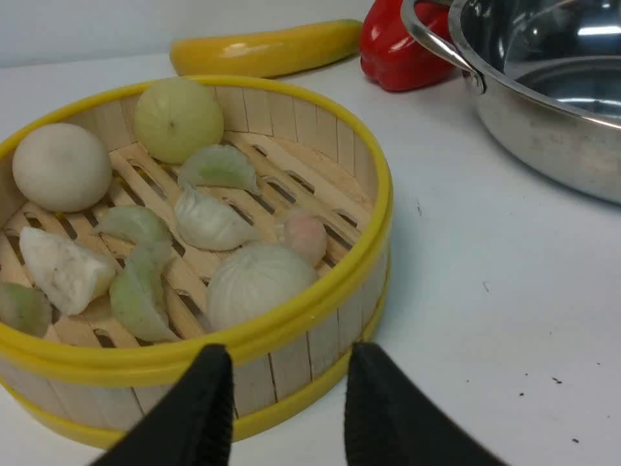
- I'd like to know the distance between the surface at column 206, row 290 and the surface at column 237, row 332. Tell me briefly.
- approx 7 centimetres
- If I'm looking through this camera, how far away is the surface at column 70, row 300? Tell me briefly.
- Somewhere near 26 centimetres.
- What is the direct line distance between the surface at column 273, row 345 and the surface at column 561, row 239? Tell me briefly.
- Close to 21 centimetres.
- Between the surface at column 206, row 290 and the surface at column 237, row 332, which is nearer the lens? Tell me briefly.
- The surface at column 237, row 332, I think.
- The surface at column 561, row 239 closer than 60 centimetres to the lens? Yes or no?
- Yes
